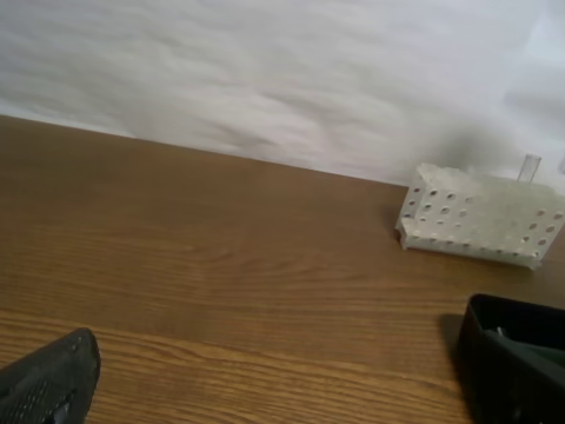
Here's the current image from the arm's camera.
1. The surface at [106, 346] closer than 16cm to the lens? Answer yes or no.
No
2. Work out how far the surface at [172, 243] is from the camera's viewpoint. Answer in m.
0.414m
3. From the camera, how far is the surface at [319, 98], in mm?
589mm
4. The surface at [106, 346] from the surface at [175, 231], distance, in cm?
16.4cm
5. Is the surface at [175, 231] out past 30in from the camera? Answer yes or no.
No
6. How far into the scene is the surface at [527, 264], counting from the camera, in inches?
19.1in
